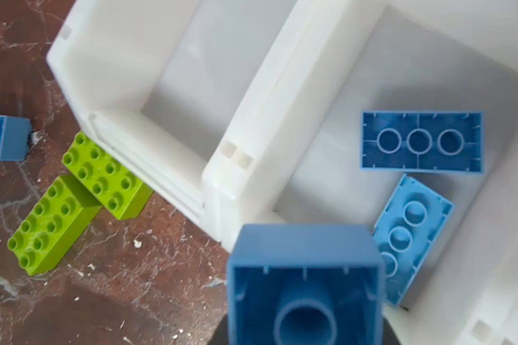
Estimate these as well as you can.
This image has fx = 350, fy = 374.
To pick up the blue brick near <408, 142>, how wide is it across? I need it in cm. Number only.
3.1
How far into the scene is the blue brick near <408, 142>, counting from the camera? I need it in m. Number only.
0.195
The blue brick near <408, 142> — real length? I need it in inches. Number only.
2.5
